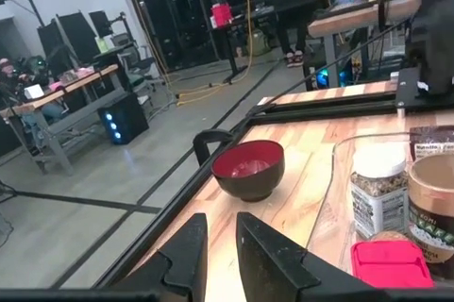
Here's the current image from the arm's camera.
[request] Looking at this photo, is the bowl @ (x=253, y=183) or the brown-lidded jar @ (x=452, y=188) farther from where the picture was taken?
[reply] The bowl
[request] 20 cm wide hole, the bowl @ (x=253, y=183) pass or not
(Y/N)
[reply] Y
